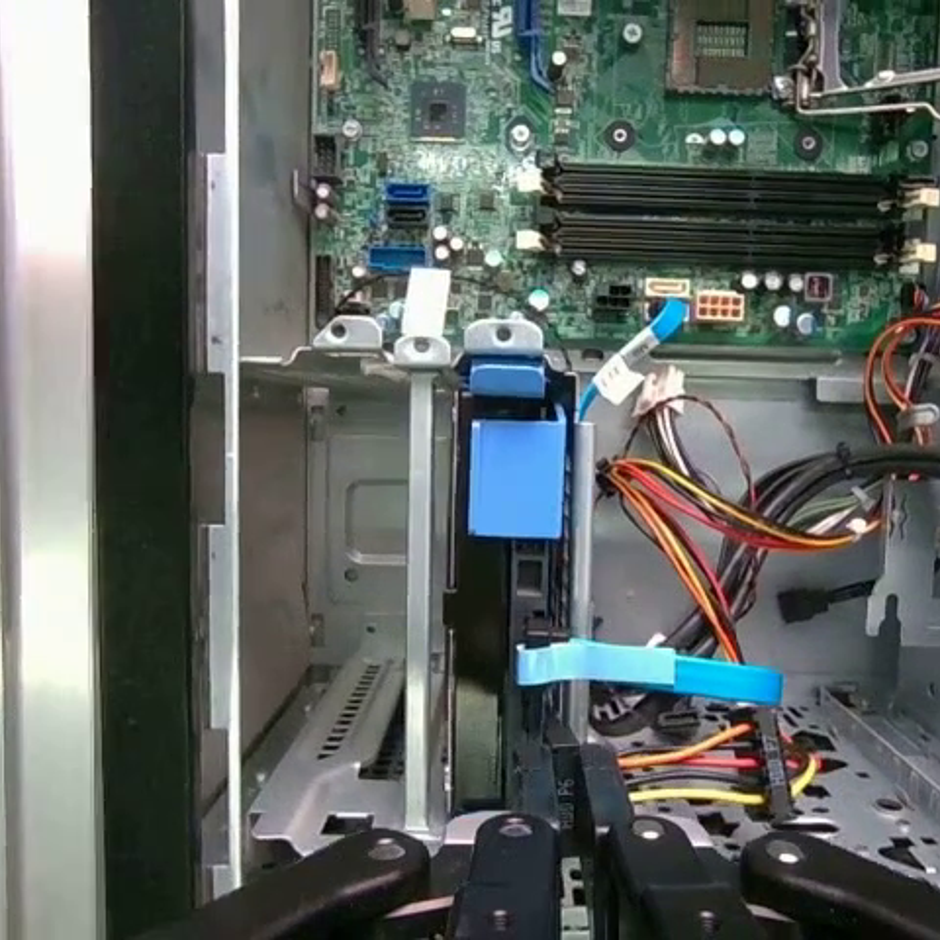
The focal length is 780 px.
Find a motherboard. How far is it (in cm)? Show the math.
Location: (602, 157)
Edge pixels: (312, 170), (927, 176)
Size in pixels = sqrt((927 - 312)^2 + (176 - 170)^2) = 615 px
True size ≈ 23.7 cm
Distance from the camera = focal length * true size / size in pixels = 780 * 23.7 / 615 = 30.1 cm
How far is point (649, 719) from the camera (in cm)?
26.8
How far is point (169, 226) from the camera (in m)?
0.15
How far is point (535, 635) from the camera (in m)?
0.17
